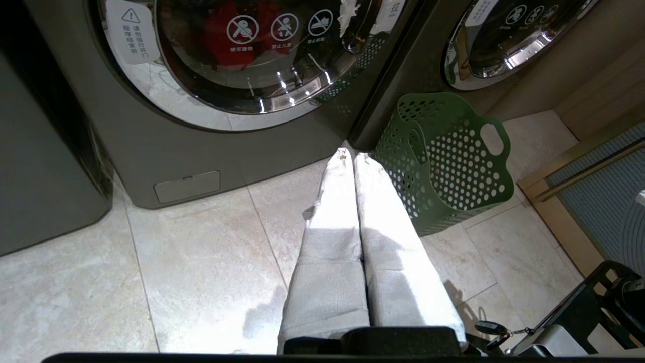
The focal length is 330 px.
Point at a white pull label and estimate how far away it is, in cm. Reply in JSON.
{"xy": [131, 26], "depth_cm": 46.5}
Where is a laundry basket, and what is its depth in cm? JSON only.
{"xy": [451, 178], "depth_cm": 112.6}
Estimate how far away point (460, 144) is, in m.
1.074
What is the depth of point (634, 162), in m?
1.019
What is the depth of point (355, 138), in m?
1.175
